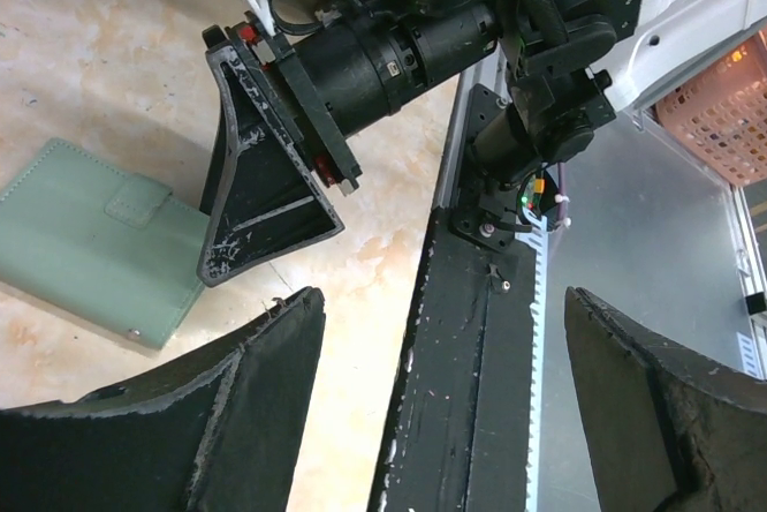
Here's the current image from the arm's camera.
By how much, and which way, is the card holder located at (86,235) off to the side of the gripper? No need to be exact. Relative to the jaws, the side-to-side position of the card holder is 189 mm left.
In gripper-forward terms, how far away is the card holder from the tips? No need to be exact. To be level with the card holder, the gripper must still advance 87 mm.
